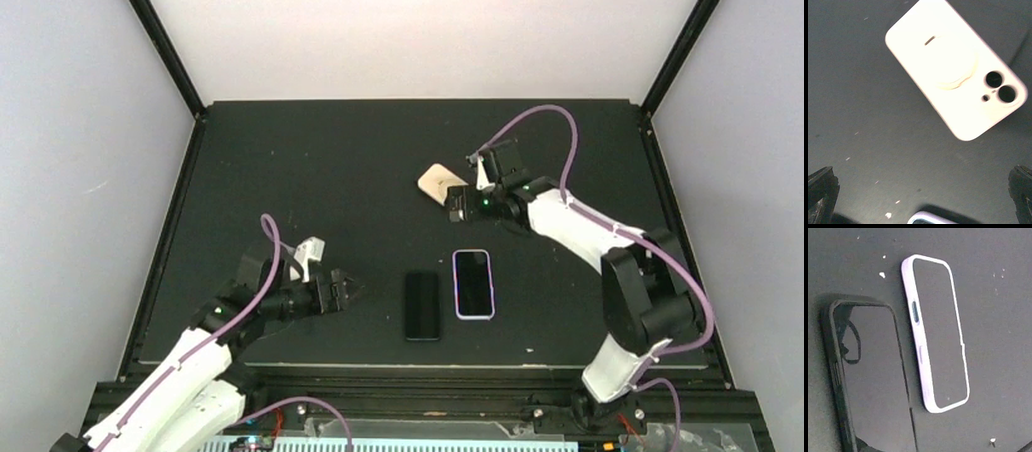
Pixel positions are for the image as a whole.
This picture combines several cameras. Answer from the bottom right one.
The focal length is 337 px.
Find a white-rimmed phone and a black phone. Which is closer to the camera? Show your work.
White-rimmed phone: pixel (936, 331), depth ≈ 33.1 cm
Black phone: pixel (870, 395), depth ≈ 26.2 cm
Comparison: 26.2 < 33.1
Closer to the camera: black phone
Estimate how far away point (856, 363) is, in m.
0.250
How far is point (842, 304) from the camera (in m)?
0.244
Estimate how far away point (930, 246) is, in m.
0.356
